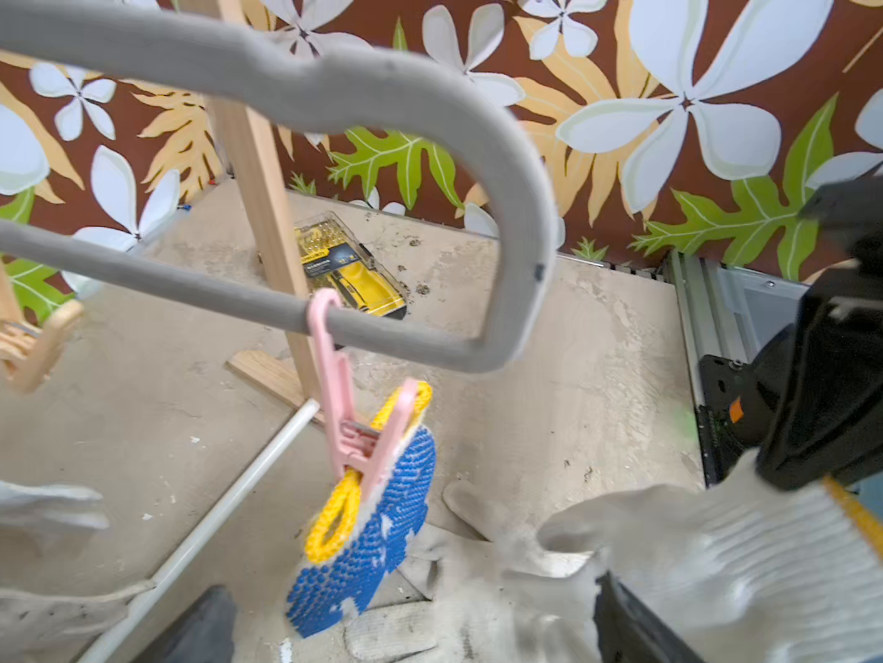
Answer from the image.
From the viewpoint of someone looking back toward the camera, is the pink clip at (359, 447) left of the orange clip at (25, 348)? -> yes
Which direction word would mislead someone about where the orange clip at (25, 348) is relative to the pink clip at (359, 447), left or right? -> right
